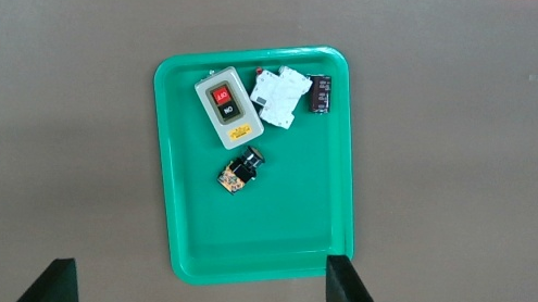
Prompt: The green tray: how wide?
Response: around 10.6 inches

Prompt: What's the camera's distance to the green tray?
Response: around 24.7 inches

